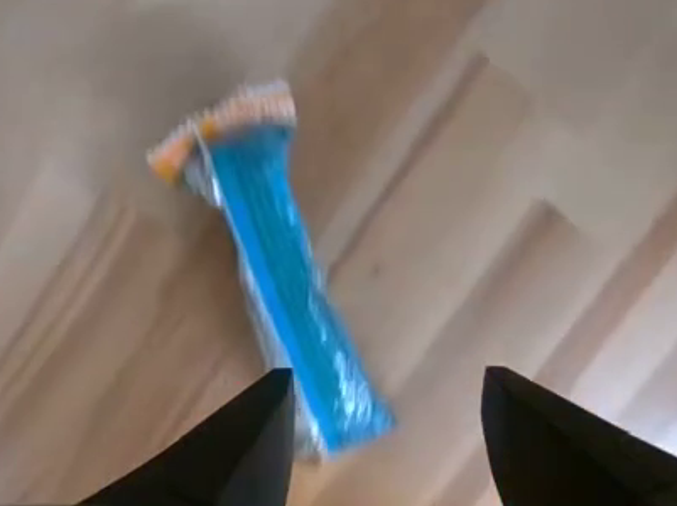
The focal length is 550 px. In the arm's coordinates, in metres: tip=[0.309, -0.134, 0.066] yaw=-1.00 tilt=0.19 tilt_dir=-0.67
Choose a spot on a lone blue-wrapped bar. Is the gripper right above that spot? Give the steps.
Lone blue-wrapped bar: at (286, 334)
Going straight down, the gripper lands at: (335, 298)
Error right in the picture ≈ -0.016 m
Error up in the picture ≈ -0.008 m
Picture right, in the arm's axes = (cos(yaw), sin(yaw)) = (cos(-1.00), sin(-1.00)) = (0.540, -0.841)
Picture up, in the arm's axes = (-sin(yaw), cos(yaw)) = (0.841, 0.540)
Move = error right · picture right + error up · picture up = -0.016 · (0.540, -0.841) + (-0.008) · (0.841, 0.540) = (-0.015, 0.009) m
Goal = tip + move = (0.309, -0.134) + (-0.015, 0.009) = (0.294, -0.125) m
Distance to move = √((-0.015)² + 0.009²) = 0.017 m
Lined up (within 0.02 m)? 0.017 < 0.02, so yes
